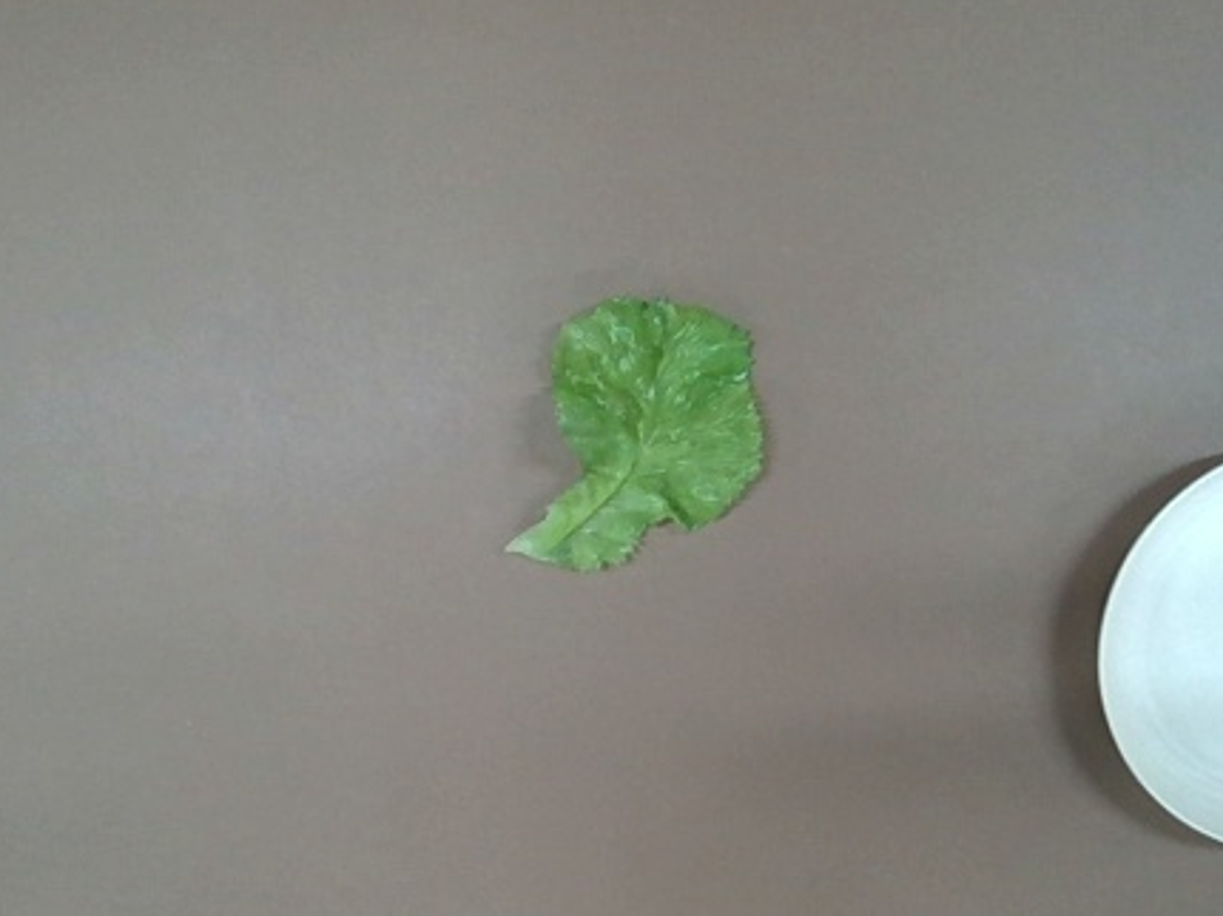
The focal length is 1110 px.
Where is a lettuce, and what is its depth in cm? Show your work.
Position in the image: (658, 411)
Endpoints: (623, 560), (681, 305)
Size in the image = √((681 − 623)² + (560 − 305)²) = 262 px
Physical size ≈ 14.1 cm
Distance from the camera = focal length × physical size ÷ size in the image = 1110 × 14.1 ÷ 262 = 59.7 cm
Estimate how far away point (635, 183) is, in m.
0.594
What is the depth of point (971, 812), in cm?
63.1
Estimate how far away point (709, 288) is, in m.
0.599
